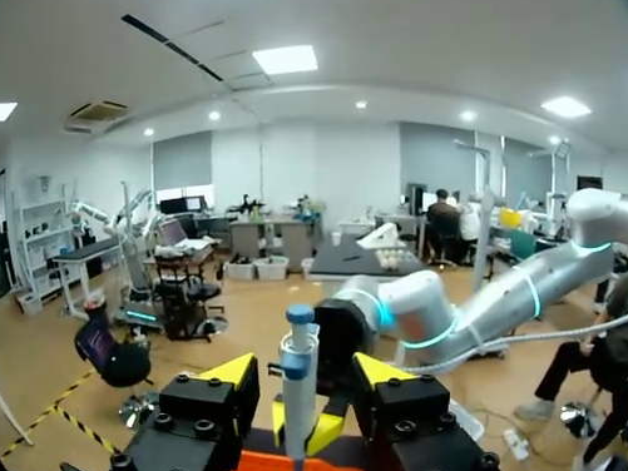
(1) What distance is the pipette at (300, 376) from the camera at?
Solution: 0.15 m
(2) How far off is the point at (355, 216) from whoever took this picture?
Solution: 4.98 m
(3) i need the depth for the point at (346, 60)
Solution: 2.46 m
